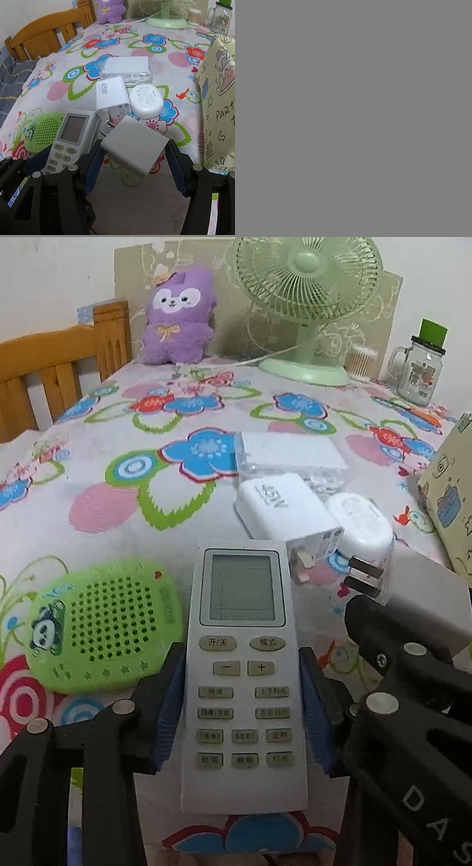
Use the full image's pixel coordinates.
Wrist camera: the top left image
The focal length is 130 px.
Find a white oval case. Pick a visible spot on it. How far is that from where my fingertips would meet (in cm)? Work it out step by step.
Where the fingertips would meet: pixel (136, 145), depth ~ 12.9 cm
White oval case: pixel (146, 99), depth ~ 17.2 cm
Forward = object depth - fingertip depth = 17.2 - 12.9 = 4.3 cm
Right of the fingertips ~ 1.4 cm
Down from the fingertips ~ -4.9 cm
Straight-line distance = sqrt(forward**2 + right**2 + down**2) = sqrt(4.3**2 + 1.4**2 + (-4.9)**2) = 6.7 cm
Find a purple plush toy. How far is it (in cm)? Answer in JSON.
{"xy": [111, 3], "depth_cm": 40.0}
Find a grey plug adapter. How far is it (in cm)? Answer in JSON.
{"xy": [135, 146], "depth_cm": 10.1}
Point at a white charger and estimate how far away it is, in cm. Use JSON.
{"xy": [113, 96], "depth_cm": 17.1}
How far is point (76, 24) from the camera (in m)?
0.57
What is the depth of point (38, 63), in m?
0.53
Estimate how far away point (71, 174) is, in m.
0.07
